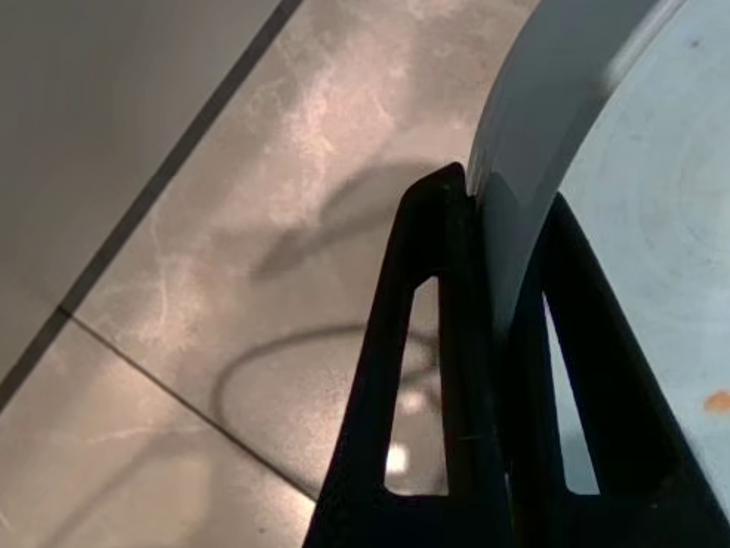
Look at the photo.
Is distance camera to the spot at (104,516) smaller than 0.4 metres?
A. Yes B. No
B. No
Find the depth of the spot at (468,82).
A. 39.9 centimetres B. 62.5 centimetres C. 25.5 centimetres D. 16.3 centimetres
B. 62.5 centimetres
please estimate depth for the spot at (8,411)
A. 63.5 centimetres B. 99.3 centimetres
A. 63.5 centimetres
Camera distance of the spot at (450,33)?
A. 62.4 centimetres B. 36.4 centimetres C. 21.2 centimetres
A. 62.4 centimetres
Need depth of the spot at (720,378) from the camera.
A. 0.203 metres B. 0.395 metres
A. 0.203 metres
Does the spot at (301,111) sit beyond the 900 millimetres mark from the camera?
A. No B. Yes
A. No
